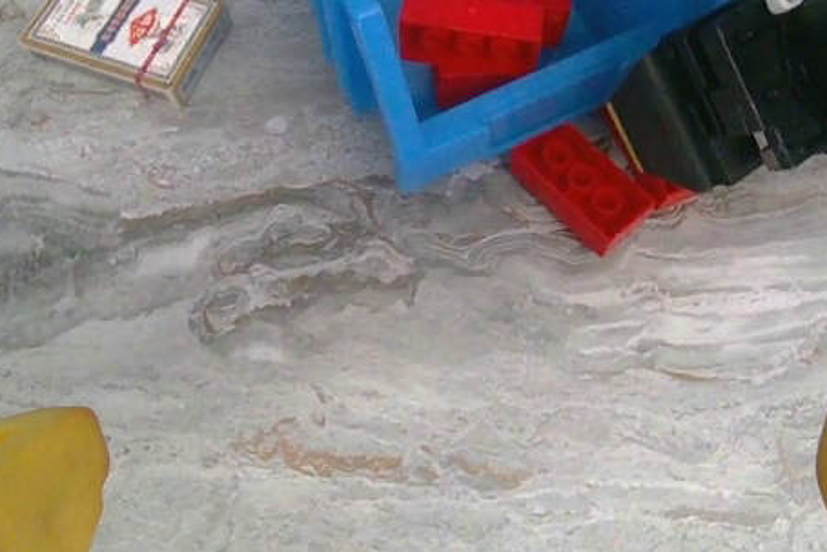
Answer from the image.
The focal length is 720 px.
Is this statement false or true: the red lego at column 581, row 184 is not to the left of the small card at column 124, row 24? Format: JSON

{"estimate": "true"}

Which way, left or right, would the small card at column 124, row 24 travel in the picture if someone kicked it straight away from the red lego at column 581, row 184? Format: JSON

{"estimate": "left"}

After a quarter turn clockwise of the image, which of the red lego at column 581, row 184 or the small card at column 124, row 24 lies closer to the right edge? Format: JSON

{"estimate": "the small card"}

